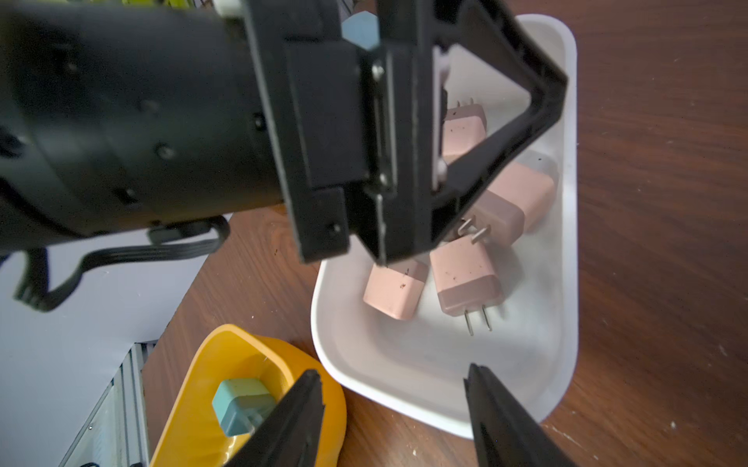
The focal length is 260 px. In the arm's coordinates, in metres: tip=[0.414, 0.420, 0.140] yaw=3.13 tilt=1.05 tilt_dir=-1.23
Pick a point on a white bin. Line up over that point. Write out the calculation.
White bin: pixel (445, 420)
Going straight down, the gripper lands at: (472, 386)
Gap right in the picture ≈ 0.002 m
Gap up in the picture ≈ -0.015 m
Picture right, in the arm's axes = (cos(yaw), sin(yaw)) = (cos(3.13), sin(3.13)) = (-1.000, 0.012)
Picture up, in the arm's axes = (-sin(yaw), cos(yaw)) = (-0.012, -1.000)
Move = gap right * picture right + gap up * picture up = 0.002 * (-1.000, 0.012) + (-0.015) * (-0.012, -1.000) = (-0.002, 0.015) m
New position = tip + move = (0.414, 0.420) + (-0.002, 0.015) = (0.412, 0.435) m
Length of the move = sqrt((-0.002)^2 + 0.015^2) = 0.015 m
Lined up before moving (within 0.02 m)? 0.015 < 0.02, so yes
